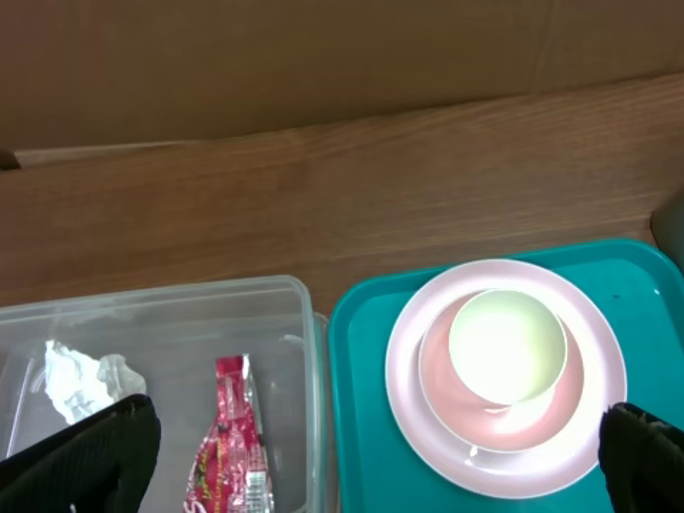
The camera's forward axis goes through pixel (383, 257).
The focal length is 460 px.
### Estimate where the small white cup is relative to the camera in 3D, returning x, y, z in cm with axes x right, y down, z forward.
8.3, 5.2, 30.3

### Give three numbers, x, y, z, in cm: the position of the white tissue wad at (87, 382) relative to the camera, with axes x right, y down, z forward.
-23.3, 9.8, 36.2

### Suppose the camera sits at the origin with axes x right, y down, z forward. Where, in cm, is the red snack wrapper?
-11.8, 17.8, 35.7

